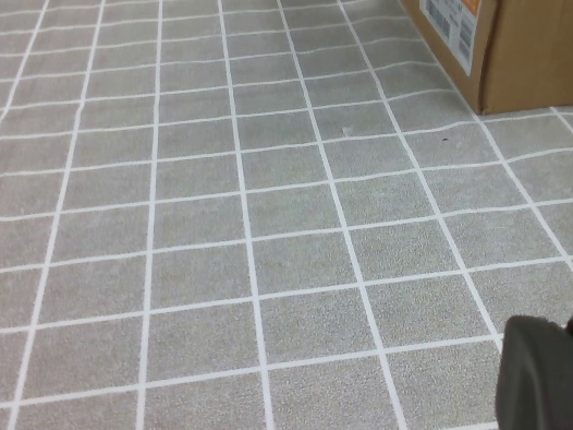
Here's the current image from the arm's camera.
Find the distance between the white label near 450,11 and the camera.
Depth: 42.7 centimetres.
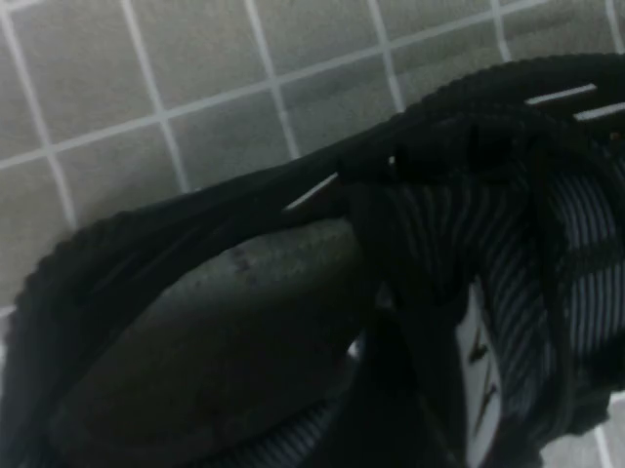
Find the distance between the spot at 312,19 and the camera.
Depth: 19.8 centimetres.
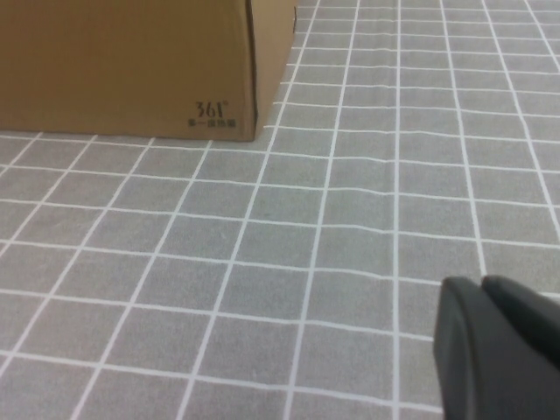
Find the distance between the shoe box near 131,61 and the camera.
Depth: 37.9 centimetres.
